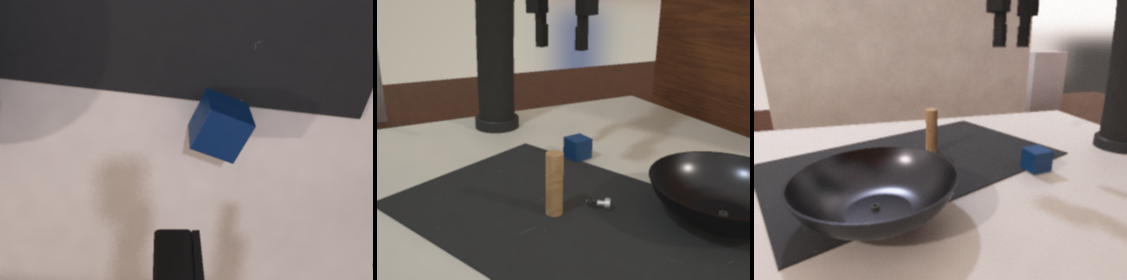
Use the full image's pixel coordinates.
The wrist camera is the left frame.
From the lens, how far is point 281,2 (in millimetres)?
270

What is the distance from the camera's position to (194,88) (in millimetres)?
303

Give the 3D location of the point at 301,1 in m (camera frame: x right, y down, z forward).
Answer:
(0.078, -0.094, 0.271)

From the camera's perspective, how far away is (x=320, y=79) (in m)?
0.303

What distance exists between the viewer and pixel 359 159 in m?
0.348

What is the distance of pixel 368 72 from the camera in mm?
301

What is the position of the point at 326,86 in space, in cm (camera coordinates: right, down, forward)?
(10.5, -4.1, 30.6)

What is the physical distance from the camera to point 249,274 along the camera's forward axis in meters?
0.424

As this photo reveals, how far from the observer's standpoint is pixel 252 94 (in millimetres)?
308

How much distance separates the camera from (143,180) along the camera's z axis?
353 mm

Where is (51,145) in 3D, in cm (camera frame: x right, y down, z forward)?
(-11.2, 0.5, 33.0)

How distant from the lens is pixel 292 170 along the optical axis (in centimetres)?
35.2

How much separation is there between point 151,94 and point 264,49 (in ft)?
0.294
